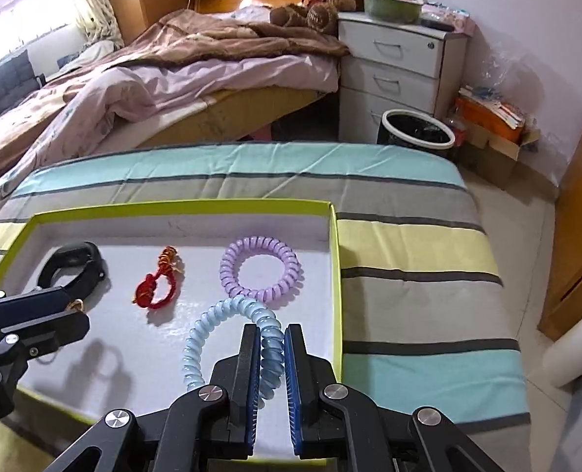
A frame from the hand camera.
Find the depth of the white drawer cabinet @ (399, 73).
88.8 cm
Range to the rumpled bed @ (174, 78)?
73.1 cm
In terms of distance from the camera, does the surface at (468, 126) exceed the surface at (222, 403)? Write 1 for yes and 0 for no.
1
Which has the larger distance to the camera, the surface at (420, 36) or the brown teddy bear @ (321, 4)?
the brown teddy bear @ (321, 4)
Distance of the surface at (301, 32) from the lens?
96.4 cm
Quick one: depth of the surface at (298, 469)?
11.3 cm
At what distance from the camera does the surface at (233, 265) appear?
19.7 cm
